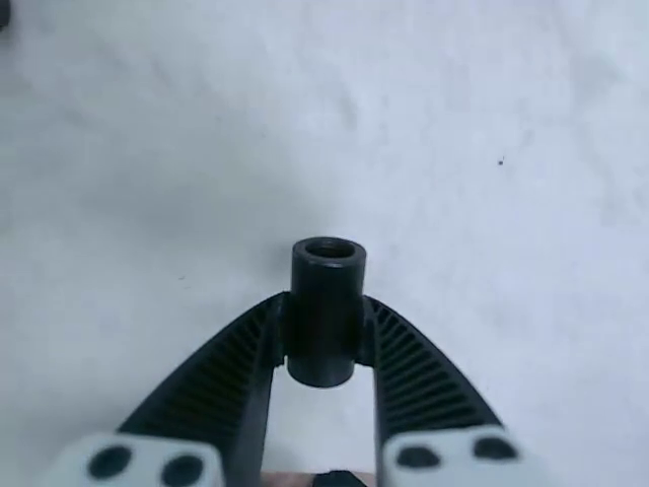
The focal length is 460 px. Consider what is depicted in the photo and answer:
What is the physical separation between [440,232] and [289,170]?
0.159 ft

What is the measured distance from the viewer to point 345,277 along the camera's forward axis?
0.112 m

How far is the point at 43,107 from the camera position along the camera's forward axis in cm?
12.5

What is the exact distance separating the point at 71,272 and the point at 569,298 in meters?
0.161

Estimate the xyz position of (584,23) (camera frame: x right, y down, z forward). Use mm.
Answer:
(59, -53, 109)

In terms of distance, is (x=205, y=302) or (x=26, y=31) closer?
(x=26, y=31)

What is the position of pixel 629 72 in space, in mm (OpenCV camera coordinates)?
(73, -43, 114)

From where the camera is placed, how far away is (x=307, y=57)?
0.380ft

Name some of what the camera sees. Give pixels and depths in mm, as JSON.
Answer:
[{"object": "smooth black tubular sleeve", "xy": [329, 270], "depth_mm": 110}]

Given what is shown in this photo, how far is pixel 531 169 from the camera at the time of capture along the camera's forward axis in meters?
0.127

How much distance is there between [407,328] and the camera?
0.110 metres

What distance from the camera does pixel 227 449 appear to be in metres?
0.078

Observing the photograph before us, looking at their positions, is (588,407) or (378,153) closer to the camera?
(378,153)

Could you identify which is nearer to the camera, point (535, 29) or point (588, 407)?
point (535, 29)

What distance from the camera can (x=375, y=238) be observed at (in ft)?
0.457

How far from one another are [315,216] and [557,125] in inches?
2.76

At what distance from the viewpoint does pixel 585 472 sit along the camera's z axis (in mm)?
183

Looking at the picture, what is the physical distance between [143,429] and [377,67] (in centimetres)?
9.6
